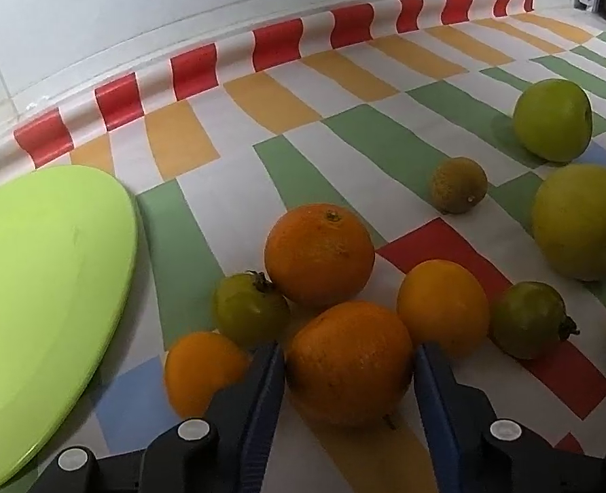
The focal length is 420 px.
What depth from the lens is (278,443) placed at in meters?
0.129

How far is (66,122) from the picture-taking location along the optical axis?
0.281 meters

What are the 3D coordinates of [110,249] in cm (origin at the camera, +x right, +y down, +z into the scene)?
(-9.2, 0.1, 18.5)

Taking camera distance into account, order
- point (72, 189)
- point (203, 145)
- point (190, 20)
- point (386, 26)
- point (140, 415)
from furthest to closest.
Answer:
point (386, 26)
point (190, 20)
point (203, 145)
point (72, 189)
point (140, 415)

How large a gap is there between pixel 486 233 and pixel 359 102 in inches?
5.60

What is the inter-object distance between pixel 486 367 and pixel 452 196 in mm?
81

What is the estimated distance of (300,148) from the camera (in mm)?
244

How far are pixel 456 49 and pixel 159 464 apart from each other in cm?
38.1

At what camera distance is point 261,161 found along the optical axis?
240 mm

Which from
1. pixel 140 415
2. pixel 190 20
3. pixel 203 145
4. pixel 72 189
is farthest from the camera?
pixel 190 20

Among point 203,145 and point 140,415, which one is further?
point 203,145

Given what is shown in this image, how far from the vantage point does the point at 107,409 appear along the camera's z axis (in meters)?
0.144

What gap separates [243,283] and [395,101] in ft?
0.614

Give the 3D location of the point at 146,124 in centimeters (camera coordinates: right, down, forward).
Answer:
(-12.3, -9.3, 30.0)

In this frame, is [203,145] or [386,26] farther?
[386,26]

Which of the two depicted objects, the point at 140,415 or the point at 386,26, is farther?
the point at 386,26

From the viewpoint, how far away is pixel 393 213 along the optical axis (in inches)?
7.70

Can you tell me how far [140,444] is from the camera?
0.133m

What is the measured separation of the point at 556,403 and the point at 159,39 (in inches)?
13.95

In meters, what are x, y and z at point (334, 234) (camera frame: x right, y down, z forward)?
(0.011, -0.004, 0.146)

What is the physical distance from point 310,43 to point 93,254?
0.850ft

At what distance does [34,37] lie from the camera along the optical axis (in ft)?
0.806

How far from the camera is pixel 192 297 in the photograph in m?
0.178
